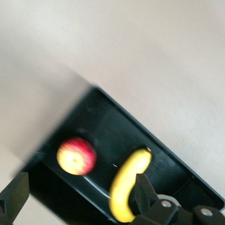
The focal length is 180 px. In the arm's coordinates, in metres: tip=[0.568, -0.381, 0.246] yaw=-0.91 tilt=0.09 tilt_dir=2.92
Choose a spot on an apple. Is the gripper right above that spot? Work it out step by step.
Apple: pixel (77, 156)
Spot straight below the gripper: (96, 125)
Error right in the image ≈ -0.037 m
Error up in the image ≈ -0.049 m
Image right, in the arm's axes = (cos(yaw), sin(yaw)) = (cos(-0.91), sin(-0.91)) = (0.614, -0.790)
Image up, in the arm's axes = (-sin(yaw), cos(yaw)) = (0.790, 0.614)
Move = error right * image right + error up * image up = -0.037 * (0.614, -0.790) + (-0.049) * (0.790, 0.614) = (-0.061, -0.001) m
Target = tip + move = (0.568, -0.381) + (-0.061, -0.001) = (0.507, -0.382) m
Distance to move = sqrt((-0.061)^2 + (-0.001)^2) = 0.061 m
Lined up (within 0.02 m)? 0.061 >= 0.02, so no
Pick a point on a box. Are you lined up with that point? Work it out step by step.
Box: pixel (115, 124)
Spot straight below the gripper: (96, 125)
Error right in the image ≈ 0.042 m
Error up in the image ≈ 0.002 m
Image right, in the arm's axes = (cos(yaw), sin(yaw)) = (cos(-0.91), sin(-0.91)) = (0.614, -0.790)
Image up, in the arm's axes = (-sin(yaw), cos(yaw)) = (0.790, 0.614)
Move = error right * image right + error up * image up = 0.042 * (0.614, -0.790) + 0.002 * (0.790, 0.614) = (0.027, -0.032) m
Target = tip + move = (0.568, -0.381) + (0.027, -0.032) = (0.595, -0.413) m
Distance to move = sqrt(0.027^2 + (-0.032)^2) = 0.042 m
Lined up (within 0.02 m)? 0.042 >= 0.02, so no
